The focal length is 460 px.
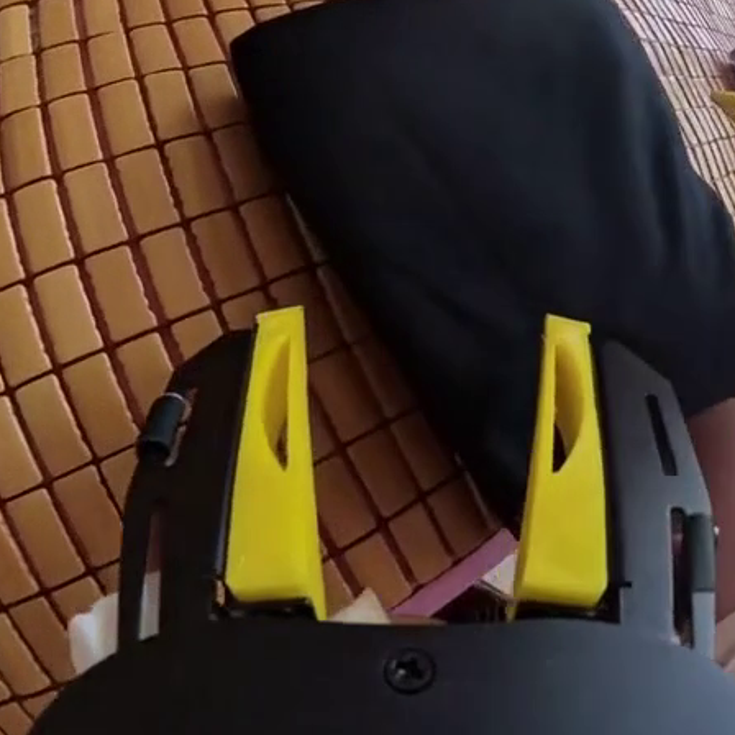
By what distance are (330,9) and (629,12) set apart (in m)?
0.397

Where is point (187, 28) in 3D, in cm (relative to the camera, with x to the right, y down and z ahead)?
(-10.6, -18.0, 20.1)

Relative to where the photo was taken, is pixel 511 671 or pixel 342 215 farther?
pixel 342 215

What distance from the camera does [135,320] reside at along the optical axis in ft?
0.616

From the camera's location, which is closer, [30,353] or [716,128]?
[30,353]

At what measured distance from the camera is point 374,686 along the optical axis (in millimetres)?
49

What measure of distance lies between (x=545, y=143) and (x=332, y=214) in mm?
114

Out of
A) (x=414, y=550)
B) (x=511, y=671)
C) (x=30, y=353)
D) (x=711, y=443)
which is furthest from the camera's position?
(x=711, y=443)

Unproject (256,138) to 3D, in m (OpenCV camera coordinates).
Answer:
(-0.058, -0.112, 0.209)

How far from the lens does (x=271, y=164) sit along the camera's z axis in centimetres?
21.0

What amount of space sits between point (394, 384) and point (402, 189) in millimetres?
93

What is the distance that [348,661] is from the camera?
5.2 cm

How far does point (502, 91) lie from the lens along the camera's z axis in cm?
19.3

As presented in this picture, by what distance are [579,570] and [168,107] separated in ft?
0.802

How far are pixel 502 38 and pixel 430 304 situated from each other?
0.145 meters

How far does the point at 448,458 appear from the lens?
0.233 meters

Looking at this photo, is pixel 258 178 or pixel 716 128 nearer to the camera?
pixel 258 178

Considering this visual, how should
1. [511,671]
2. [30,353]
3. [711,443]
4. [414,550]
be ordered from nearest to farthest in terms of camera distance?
[511,671]
[30,353]
[414,550]
[711,443]

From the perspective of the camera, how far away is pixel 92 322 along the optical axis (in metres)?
0.181

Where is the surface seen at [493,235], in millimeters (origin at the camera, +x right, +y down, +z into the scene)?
(57, -60, 200)

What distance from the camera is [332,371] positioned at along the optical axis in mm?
216

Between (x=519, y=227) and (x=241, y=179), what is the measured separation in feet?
0.443

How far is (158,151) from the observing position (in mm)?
194
